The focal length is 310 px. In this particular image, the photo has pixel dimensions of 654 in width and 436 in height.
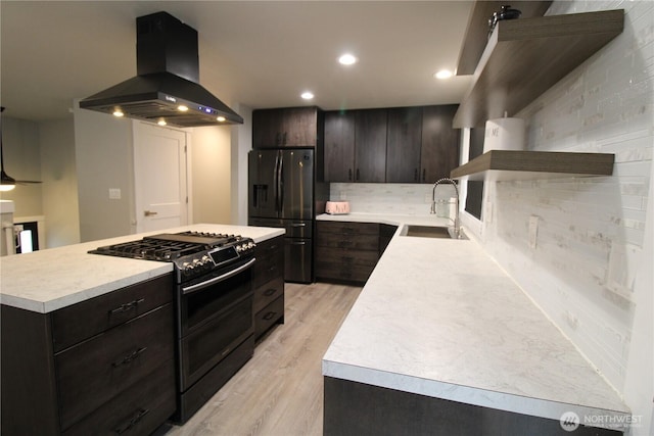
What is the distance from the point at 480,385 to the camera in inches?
24.6

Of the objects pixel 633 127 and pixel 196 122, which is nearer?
pixel 633 127

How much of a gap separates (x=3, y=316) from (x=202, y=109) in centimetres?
134

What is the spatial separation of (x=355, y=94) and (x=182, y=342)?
295 cm

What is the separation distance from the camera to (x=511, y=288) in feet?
4.05

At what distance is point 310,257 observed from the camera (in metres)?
4.12

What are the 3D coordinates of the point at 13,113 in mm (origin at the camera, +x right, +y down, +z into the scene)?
(-4833, -1608, 4723)

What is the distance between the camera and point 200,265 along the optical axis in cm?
172

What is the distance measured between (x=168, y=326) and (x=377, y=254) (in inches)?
110

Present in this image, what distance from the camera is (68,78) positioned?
10.0ft

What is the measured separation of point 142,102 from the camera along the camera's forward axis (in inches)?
67.0

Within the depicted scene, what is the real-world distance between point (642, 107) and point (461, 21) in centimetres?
168

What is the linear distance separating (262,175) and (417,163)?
207 centimetres

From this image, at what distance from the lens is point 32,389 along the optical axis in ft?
3.79

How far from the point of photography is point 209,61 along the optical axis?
2574 millimetres

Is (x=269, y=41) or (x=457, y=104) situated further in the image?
(x=457, y=104)

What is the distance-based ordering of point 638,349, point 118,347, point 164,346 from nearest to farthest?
point 638,349
point 118,347
point 164,346

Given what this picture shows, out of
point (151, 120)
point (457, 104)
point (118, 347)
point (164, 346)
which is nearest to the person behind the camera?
point (118, 347)

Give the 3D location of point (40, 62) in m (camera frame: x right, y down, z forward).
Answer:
(-2.51, -1.36, 2.68)

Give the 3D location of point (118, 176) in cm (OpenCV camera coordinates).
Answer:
(-255, -51, 373)

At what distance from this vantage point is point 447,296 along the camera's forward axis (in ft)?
3.74

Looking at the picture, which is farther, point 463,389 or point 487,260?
point 487,260

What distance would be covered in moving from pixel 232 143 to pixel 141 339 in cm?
310
